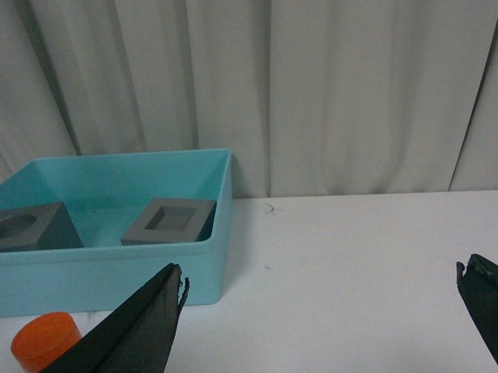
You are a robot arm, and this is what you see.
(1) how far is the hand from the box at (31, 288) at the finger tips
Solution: 412 mm
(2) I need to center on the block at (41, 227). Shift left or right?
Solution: left
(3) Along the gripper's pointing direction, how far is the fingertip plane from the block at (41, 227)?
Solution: 263 mm
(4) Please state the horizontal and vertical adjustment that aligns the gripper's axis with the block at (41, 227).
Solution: 300 mm to the left / 182 mm down
